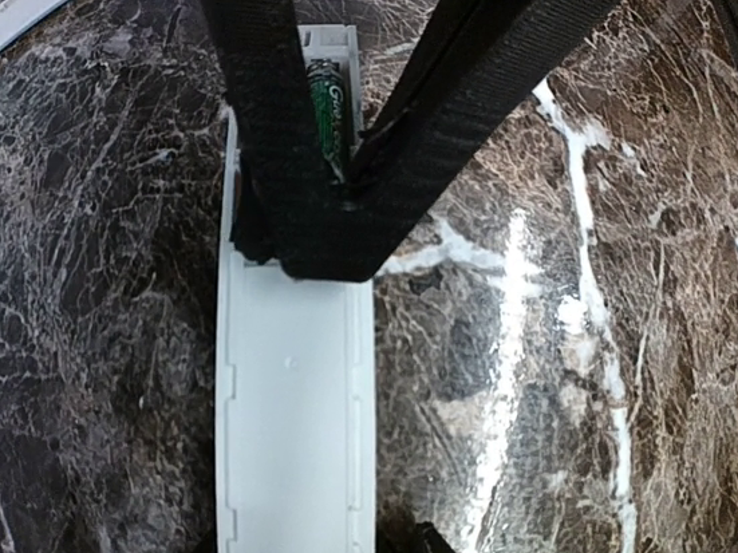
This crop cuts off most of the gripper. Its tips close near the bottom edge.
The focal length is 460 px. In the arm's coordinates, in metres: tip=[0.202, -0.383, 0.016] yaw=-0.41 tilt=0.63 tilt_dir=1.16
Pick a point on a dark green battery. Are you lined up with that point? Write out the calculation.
Dark green battery: pixel (328, 94)
Spot straight below the gripper: (321, 547)
Offset right in the image ≈ 0.004 m
Offset up in the image ≈ 0.097 m
Image right, in the arm's axes = (cos(yaw), sin(yaw)) = (cos(-0.41), sin(-0.41)) = (0.917, -0.399)
Image up, in the arm's axes = (-sin(yaw), cos(yaw)) = (0.399, 0.917)
Move = offset right * image right + offset up * image up = 0.004 * (0.917, -0.399) + 0.097 * (0.399, 0.917) = (0.042, 0.087) m
Target = tip + move = (0.202, -0.383) + (0.042, 0.087) = (0.244, -0.296) m
Length of the move = sqrt(0.042^2 + 0.087^2) = 0.097 m
Lined up (within 0.02 m)? 0.097 >= 0.02, so no
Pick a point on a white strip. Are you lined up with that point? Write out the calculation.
White strip: pixel (36, 0)
Spot straight below the gripper: (321, 547)
Offset right in the image ≈ -0.104 m
Offset up in the image ≈ 0.177 m
Image right, in the arm's axes = (cos(yaw), sin(yaw)) = (cos(-0.41), sin(-0.41)) = (0.917, -0.399)
Image up, in the arm's axes = (-sin(yaw), cos(yaw)) = (0.399, 0.917)
Move = offset right * image right + offset up * image up = -0.104 * (0.917, -0.399) + 0.177 * (0.399, 0.917) = (-0.025, 0.204) m
Target = tip + move = (0.202, -0.383) + (-0.025, 0.204) = (0.177, -0.179) m
Length of the move = sqrt((-0.025)^2 + 0.204^2) = 0.206 m
Lined up (within 0.02 m)? 0.206 >= 0.02, so no
